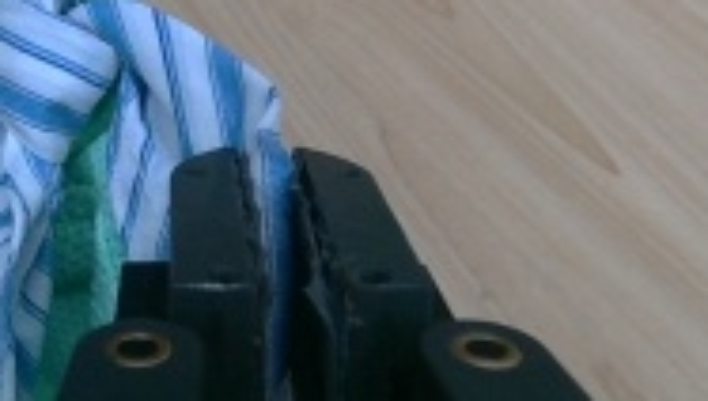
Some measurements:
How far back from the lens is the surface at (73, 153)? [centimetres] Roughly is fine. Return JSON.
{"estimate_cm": 10}

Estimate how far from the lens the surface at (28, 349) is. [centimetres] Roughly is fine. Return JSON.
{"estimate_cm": 9}

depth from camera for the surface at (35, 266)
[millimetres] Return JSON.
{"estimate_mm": 95}

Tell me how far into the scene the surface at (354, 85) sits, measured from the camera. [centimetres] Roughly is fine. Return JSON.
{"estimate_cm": 26}

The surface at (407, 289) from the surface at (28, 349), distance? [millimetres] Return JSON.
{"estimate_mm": 48}

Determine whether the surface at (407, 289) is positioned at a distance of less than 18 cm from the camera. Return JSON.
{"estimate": true}

